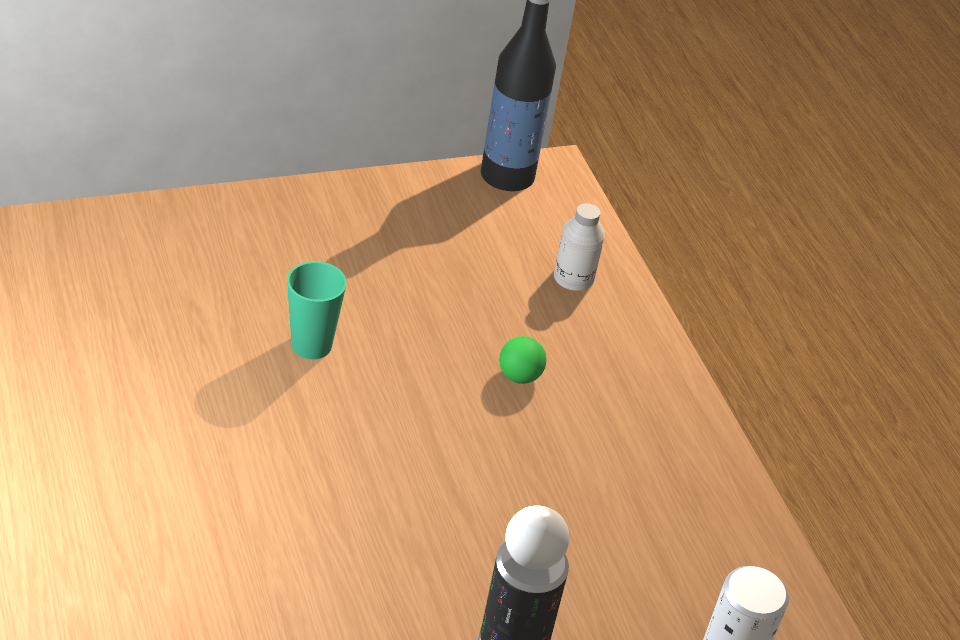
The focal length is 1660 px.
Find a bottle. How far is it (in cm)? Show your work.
Pixel: (580, 249)
Edge pixels: (560, 242), (600, 251)
Apparent size = √((600 - 560)² + (251 - 242)²) = 41 px
Actual size ≈ 5.2 cm
Depth = focal length × actual size / apparent size = 1660 × 5.2 / 41 = 210.5 cm
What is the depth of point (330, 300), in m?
1.91
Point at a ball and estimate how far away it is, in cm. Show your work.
Pixel: (537, 537)
Edge pixels: (505, 537), (568, 537)
Apparent size = 568 - 505 = 63 px
Actual size ≈ 5.5 cm
Depth = focal length × actual size / apparent size = 1660 × 5.5 / 63 = 144.9 cm
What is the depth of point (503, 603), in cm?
149.6
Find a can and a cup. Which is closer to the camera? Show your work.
Can: pixel (522, 599), depth ≈ 147.9 cm
Cup: pixel (314, 307), depth ≈ 191.3 cm
Depths: 147.9 < 191.3
Closer to the camera: can
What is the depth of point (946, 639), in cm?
286.3
